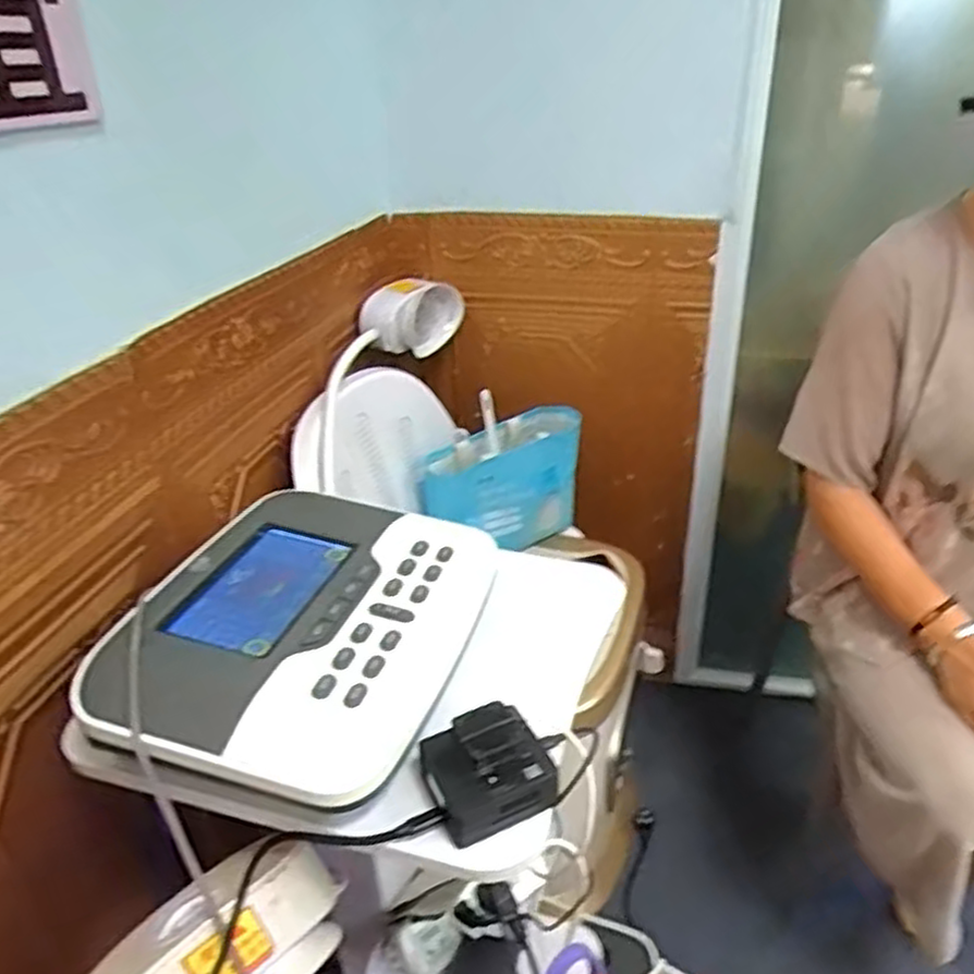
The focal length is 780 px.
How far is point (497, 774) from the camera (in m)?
0.510
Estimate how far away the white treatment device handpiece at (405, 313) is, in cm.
125.4
